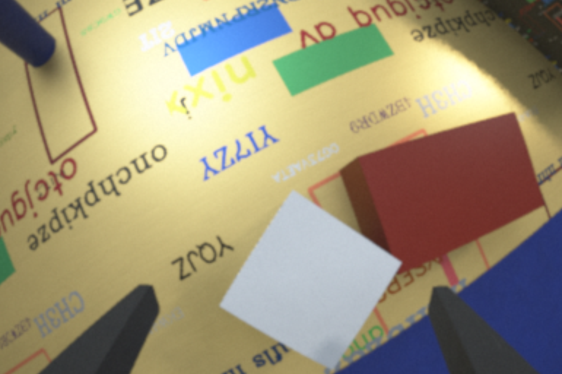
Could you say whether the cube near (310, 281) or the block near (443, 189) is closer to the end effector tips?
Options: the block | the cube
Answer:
the cube
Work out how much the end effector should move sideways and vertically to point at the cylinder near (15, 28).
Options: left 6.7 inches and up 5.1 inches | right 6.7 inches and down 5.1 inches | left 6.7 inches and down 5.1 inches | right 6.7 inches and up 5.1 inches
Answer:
left 6.7 inches and up 5.1 inches
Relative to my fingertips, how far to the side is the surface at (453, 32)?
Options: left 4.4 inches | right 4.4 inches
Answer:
right 4.4 inches
